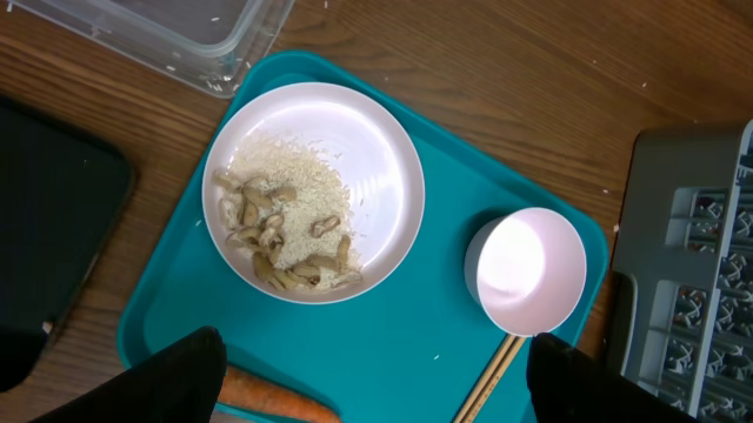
<question>If the end effector should aim straight at the large white bowl at column 322, row 113, what in-plane move is needed in cm? Answer in JSON. Positive means right and down.</question>
<answer>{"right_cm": -4.7, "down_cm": -0.4}</answer>
<question>Range to the smaller white bowl at column 526, row 252 in cm? Answer in JSON.</question>
<answer>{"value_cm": 39.6}</answer>
<question>how far the carrot from gripper fingers
Answer in cm. Answer in JSON.</question>
<answer>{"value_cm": 26.1}</answer>
<question>How far must you still advance to be level with the large white bowl at column 322, row 113 in cm? Answer in JSON.</question>
<answer>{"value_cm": 26.5}</answer>
<question>Tell me if the smaller white bowl at column 526, row 252 is further right than the fingers. Answer in JSON.</question>
<answer>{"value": true}</answer>
